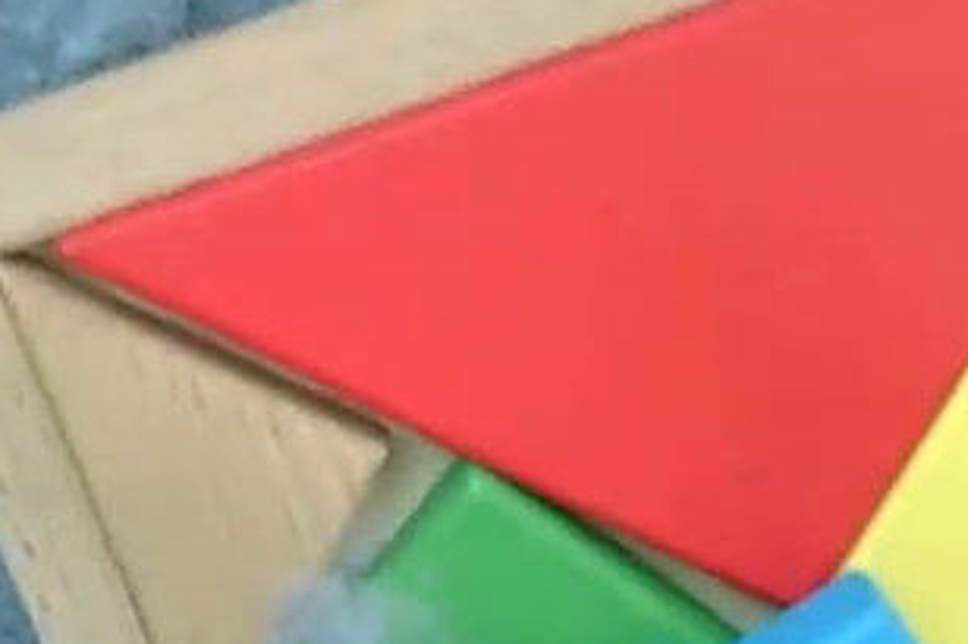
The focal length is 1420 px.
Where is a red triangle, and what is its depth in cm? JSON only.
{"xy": [680, 271], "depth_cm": 10.8}
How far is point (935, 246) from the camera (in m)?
0.107
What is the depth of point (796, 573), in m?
0.116
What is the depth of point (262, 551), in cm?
11.8
